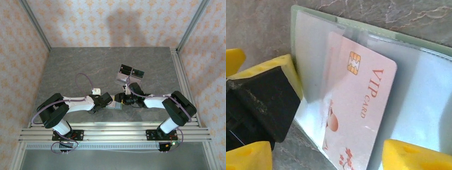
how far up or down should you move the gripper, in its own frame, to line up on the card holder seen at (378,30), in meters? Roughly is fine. 0.04 up
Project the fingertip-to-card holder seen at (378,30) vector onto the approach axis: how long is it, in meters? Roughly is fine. 0.05
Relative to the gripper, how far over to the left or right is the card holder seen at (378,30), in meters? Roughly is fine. 0.03 to the right
